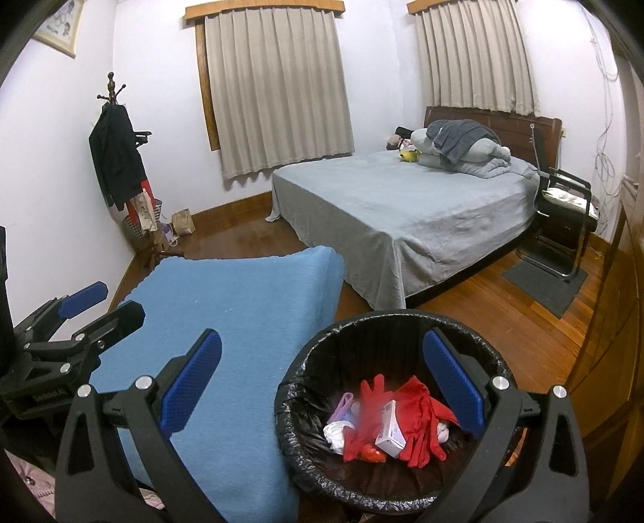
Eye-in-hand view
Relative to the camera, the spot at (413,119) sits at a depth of 2672 mm.
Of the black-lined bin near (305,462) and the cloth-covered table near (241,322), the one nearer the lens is the black-lined bin.
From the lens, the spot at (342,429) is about 361 mm away.
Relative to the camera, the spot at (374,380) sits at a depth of 444 mm.
